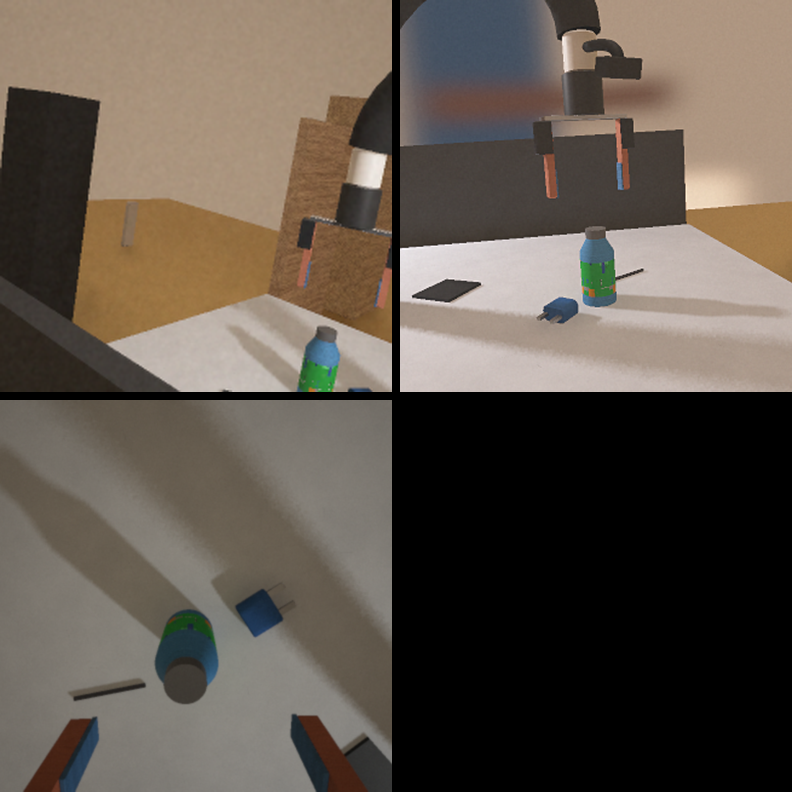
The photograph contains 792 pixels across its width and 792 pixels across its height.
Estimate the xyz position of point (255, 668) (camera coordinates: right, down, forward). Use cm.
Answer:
(6.4, 7.8, 32.4)

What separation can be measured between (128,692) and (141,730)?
0.157ft

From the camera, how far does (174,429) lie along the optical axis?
0.906ft

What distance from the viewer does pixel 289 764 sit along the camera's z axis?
0.349 meters

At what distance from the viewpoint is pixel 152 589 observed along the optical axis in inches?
12.05

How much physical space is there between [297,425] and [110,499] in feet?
0.610

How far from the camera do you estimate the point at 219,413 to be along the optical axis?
27.3cm

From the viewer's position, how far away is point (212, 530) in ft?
0.966

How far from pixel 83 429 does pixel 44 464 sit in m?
0.049

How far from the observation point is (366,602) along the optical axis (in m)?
0.309

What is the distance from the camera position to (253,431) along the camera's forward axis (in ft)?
0.907

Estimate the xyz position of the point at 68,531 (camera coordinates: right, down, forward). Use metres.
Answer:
(-0.122, -0.062, 0.294)

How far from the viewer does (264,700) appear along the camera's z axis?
0.332 m

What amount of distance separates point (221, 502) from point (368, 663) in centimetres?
23.2

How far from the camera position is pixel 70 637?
1.038 feet

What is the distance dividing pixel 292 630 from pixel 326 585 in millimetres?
56

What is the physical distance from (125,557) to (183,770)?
0.823 ft

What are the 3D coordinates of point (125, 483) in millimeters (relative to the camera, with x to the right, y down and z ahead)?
(-65, -106, 286)
